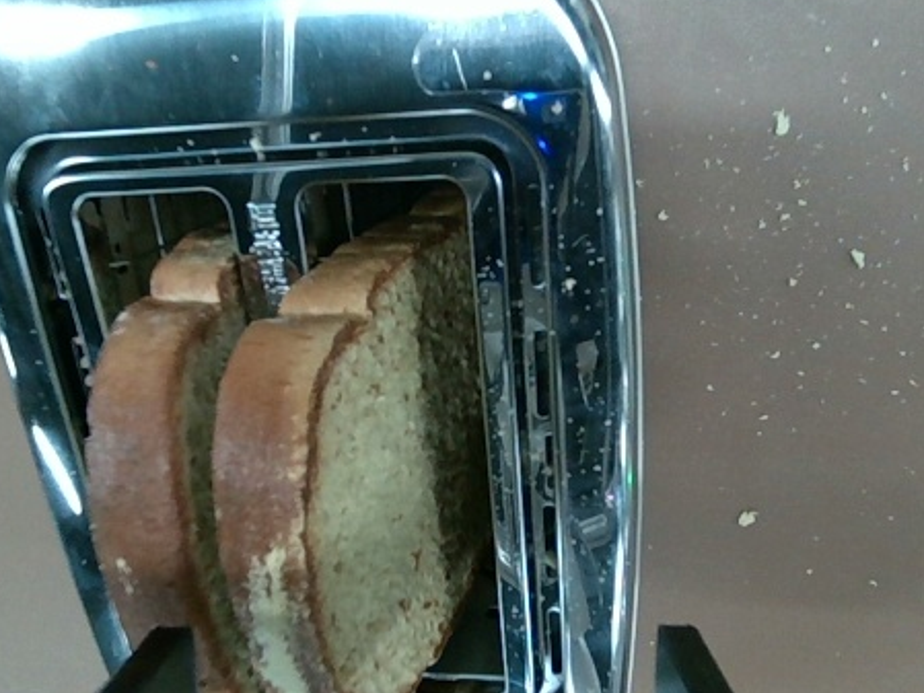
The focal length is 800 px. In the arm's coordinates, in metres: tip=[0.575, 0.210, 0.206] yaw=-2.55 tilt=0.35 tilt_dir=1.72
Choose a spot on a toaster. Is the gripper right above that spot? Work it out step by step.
Toaster: at (268, 62)
Where the gripper would land: (475, 479)
Gap right in the image ≈ -0.034 m
Gap up in the image ≈ 0.112 m
Image right, in the arm's axes = (cos(yaw), sin(yaw)) = (cos(-2.55), sin(-2.55)) = (-0.830, -0.558)
Image up, in the arm's axes = (-sin(yaw), cos(yaw)) = (0.558, -0.830)
Move = gap right * image right + gap up * image up = -0.034 * (-0.830, -0.558) + 0.112 * (0.558, -0.830) = (0.091, -0.074) m
Target = tip + move = (0.575, 0.210) + (0.091, -0.074) = (0.666, 0.136) m
Length of the move = sqrt(0.091^2 + (-0.074)^2) = 0.117 m
Lined up (within 0.02 m)? 0.117 >= 0.02, so no
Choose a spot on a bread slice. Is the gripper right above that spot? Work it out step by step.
Bread slice: at (350, 422)
Where the gripper would land: (475, 479)
Gap right in the image ≈ -0.016 m
Gap up in the image ≈ 0.047 m
Image right, in the arm's axes = (cos(yaw), sin(yaw)) = (cos(-2.55), sin(-2.55)) = (-0.830, -0.558)
Image up, in the arm's axes = (-sin(yaw), cos(yaw)) = (0.558, -0.830)
Move = gap right * image right + gap up * image up = -0.016 * (-0.830, -0.558) + 0.047 * (0.558, -0.830) = (0.040, -0.030) m
Target = tip + move = (0.575, 0.210) + (0.040, -0.030) = (0.615, 0.180) m
Length of the move = sqrt(0.040^2 + (-0.030)^2) = 0.050 m
Lined up (within 0.02 m)? 0.050 >= 0.02, so no
